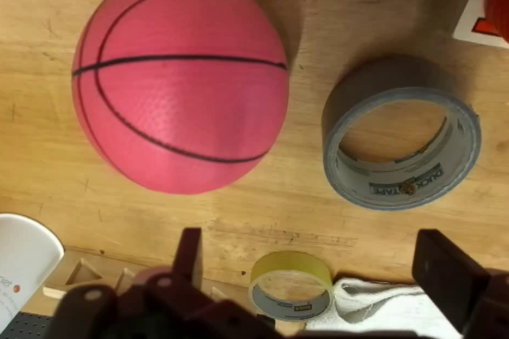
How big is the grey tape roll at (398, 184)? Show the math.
Real span ~ 9.7 cm
Edge pixels: (400, 56), (403, 208)
Apparent span = sqrt((403 - 400)**2 + (208 - 56)**2) = 152 px
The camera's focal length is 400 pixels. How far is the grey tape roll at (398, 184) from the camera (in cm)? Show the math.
Depth = focal length * real span / apparent span = 400 * 9.7 / 152 = 25.5 cm
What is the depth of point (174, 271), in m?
0.125
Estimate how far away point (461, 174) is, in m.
0.243
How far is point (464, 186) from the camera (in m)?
0.309
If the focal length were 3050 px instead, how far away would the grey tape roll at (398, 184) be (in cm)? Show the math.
Depth = focal length * real span / apparent span = 3050 * 9.7 / 152 = 194.6 cm
